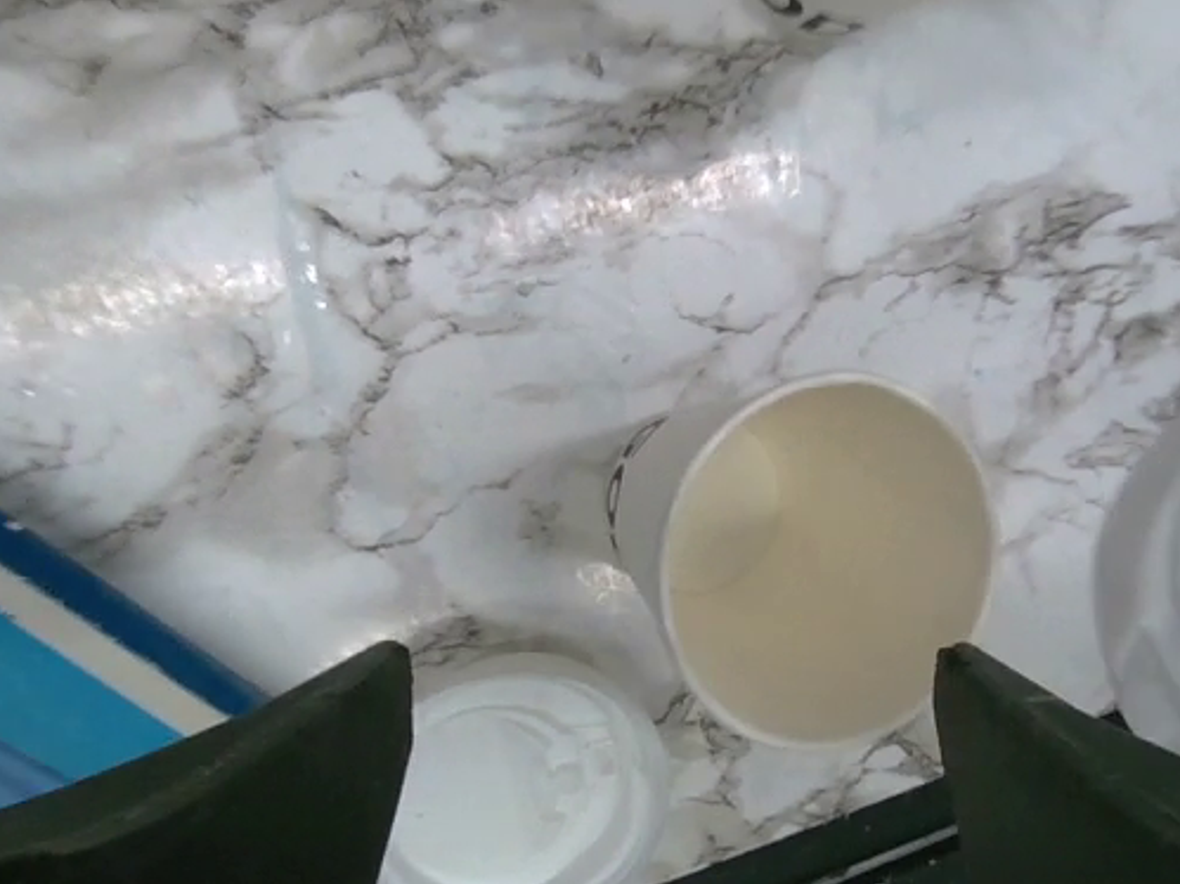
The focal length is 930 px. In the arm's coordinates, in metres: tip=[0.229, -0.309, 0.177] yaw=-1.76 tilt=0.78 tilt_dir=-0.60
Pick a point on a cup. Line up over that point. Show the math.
Cup: pixel (805, 528)
Going straight down, the gripper lands at: (509, 530)
Error right in the picture ≈ 0.097 m
Error up in the picture ≈ -0.003 m
Picture right, in the arm's axes = (cos(yaw), sin(yaw)) = (cos(-1.76), sin(-1.76)) = (-0.188, -0.982)
Picture up, in the arm's axes = (-sin(yaw), cos(yaw)) = (0.982, -0.188)
Move = error right × picture right + error up × picture up = 0.097 × (-0.188, -0.982) + (-0.003) × (0.982, -0.188) = (-0.021, -0.095) m
New position = tip + move = (0.229, -0.309) + (-0.021, -0.095) = (0.208, -0.404) m
Length of the move = √((-0.021)² + (-0.095)²) = 0.097 m
Already lined up (within 0.02 m)? 0.097 ≥ 0.02, so no
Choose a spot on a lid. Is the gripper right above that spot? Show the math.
Lid: pixel (530, 811)
Going straight down, the gripper lands at: (509, 530)
Error right in the picture ≈ 0.000 m
Error up in the picture ≈ -0.089 m
Picture right, in the arm's axes = (cos(yaw), sin(yaw)) = (cos(-1.76), sin(-1.76)) = (-0.188, -0.982)
Picture up, in the arm's axes = (-sin(yaw), cos(yaw)) = (0.982, -0.188)
Move = error right × picture right + error up × picture up = 0.000 × (-0.188, -0.982) + (-0.089) × (0.982, -0.188) = (-0.087, 0.017) m
New position = tip + move = (0.229, -0.309) + (-0.087, 0.017) = (0.142, -0.292) m
Length of the move = √((-0.087)² + 0.017²) = 0.089 m
Lined up (within 0.02 m)? 0.089 ≥ 0.02, so no
